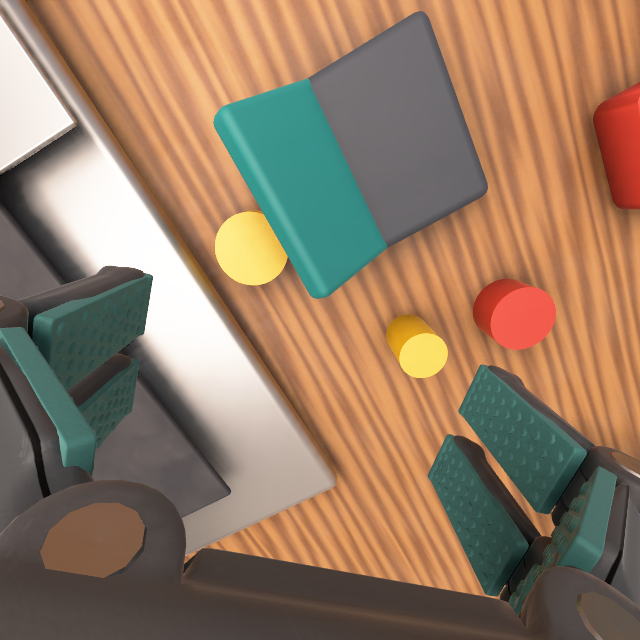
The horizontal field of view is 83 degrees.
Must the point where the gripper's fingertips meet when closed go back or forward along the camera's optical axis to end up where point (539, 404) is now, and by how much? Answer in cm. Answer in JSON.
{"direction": "back", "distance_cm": 2.5}

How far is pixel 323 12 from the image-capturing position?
0.853ft

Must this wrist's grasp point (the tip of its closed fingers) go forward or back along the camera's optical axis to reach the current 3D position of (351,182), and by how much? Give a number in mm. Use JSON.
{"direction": "forward", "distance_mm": 130}

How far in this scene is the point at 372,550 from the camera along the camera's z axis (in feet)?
1.411

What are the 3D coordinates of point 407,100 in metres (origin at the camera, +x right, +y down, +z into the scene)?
(0.059, -0.149, 0.245)

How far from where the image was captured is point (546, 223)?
316mm

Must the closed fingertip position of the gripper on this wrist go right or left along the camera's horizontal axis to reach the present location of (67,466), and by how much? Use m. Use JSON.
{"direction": "left", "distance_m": 0.026}

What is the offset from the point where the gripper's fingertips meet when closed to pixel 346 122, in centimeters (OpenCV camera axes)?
(2.3, -15.9, 12.0)

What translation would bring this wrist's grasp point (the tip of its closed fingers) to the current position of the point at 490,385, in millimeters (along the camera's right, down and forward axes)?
(61, -2, -8)

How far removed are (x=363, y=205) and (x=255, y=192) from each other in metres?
0.082

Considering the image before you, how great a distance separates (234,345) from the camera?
31.3 centimetres

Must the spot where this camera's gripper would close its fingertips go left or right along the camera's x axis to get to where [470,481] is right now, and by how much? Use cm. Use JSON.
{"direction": "right", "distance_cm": 5.3}

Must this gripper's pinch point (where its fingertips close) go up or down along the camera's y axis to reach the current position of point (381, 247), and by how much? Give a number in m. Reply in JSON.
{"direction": "up", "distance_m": 0.078}

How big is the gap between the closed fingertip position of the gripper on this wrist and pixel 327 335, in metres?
0.213

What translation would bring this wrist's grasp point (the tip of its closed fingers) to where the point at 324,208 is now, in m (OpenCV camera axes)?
(0.008, -0.098, 0.115)

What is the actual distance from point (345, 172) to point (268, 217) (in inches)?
2.68

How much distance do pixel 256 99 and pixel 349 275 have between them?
0.401 ft

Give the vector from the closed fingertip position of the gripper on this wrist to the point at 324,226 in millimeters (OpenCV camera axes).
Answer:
(8, -86, 114)

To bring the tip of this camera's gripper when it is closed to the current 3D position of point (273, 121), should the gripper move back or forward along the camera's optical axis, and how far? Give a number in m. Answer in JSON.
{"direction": "forward", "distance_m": 0.094}

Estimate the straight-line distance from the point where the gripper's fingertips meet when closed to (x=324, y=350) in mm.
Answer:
218
